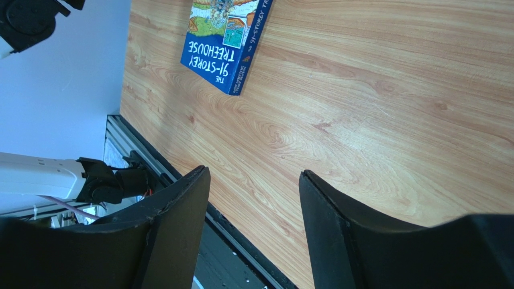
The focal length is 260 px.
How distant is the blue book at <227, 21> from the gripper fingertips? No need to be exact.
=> The fingertips are 28 cm from the blue book at <227, 21>.
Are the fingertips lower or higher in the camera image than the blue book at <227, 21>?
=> In the camera image, the fingertips appear lower than the blue book at <227, 21>.
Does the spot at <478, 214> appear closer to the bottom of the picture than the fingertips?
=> Yes.
